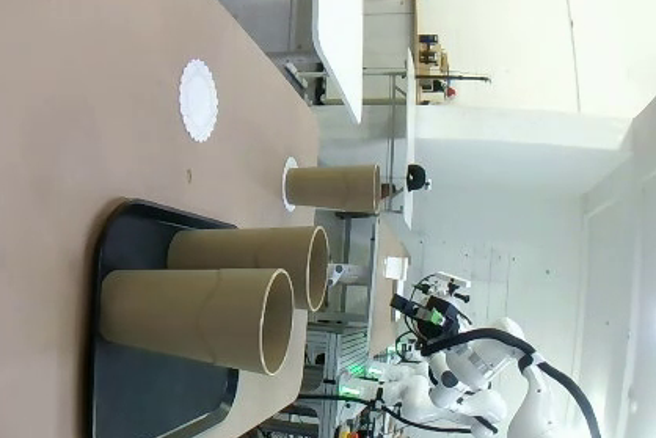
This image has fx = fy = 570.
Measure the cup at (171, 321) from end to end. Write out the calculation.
Physical span ≈ 16.8 cm
Edges: (99, 321), (291, 321)
Span in the image = 291 − 99 = 192 px
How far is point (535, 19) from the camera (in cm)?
345.2
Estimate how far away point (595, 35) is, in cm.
330.1
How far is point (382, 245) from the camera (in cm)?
239.7
